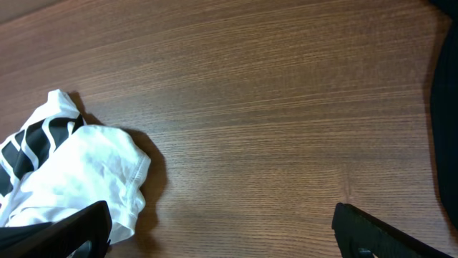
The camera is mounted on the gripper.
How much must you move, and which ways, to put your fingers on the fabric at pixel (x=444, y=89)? 18.9 centimeters right, 1.8 centimeters up and 12.6 centimeters forward
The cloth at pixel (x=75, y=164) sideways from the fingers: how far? 17.0 centimeters left
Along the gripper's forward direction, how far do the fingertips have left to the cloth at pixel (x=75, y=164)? 14.4 centimeters
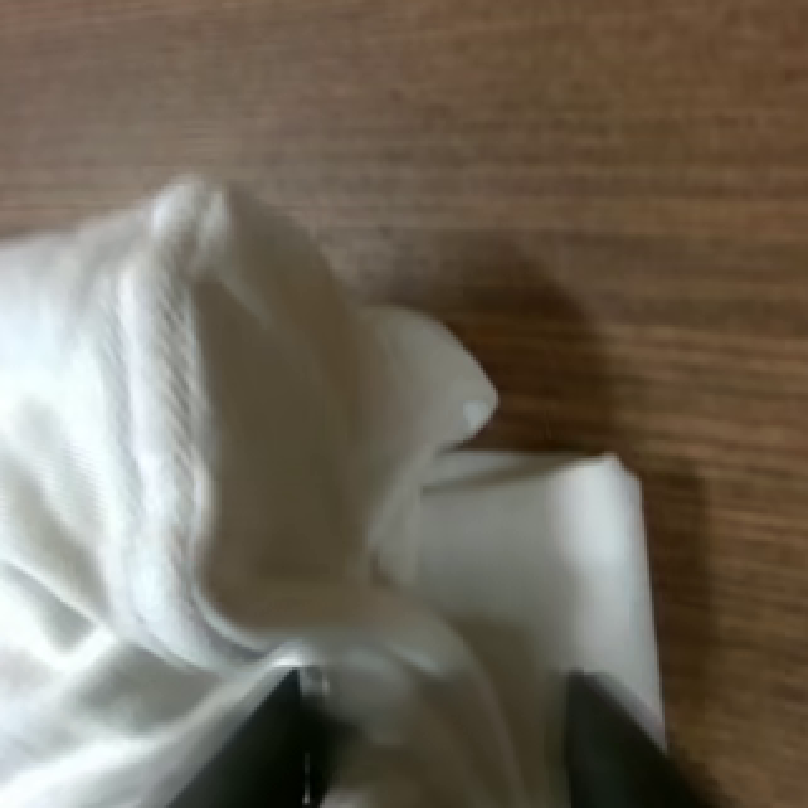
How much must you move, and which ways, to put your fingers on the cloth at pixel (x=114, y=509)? 3.6 centimeters left, 2.6 centimeters up and 0.1 centimeters forward
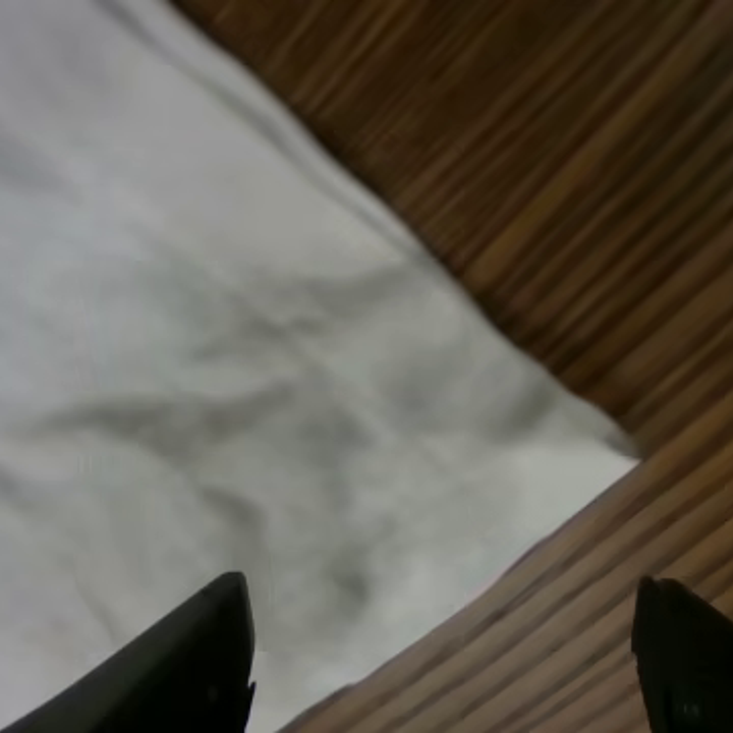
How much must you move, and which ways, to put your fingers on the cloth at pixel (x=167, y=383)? 5.6 centimeters left, 1.5 centimeters up and 4.2 centimeters forward
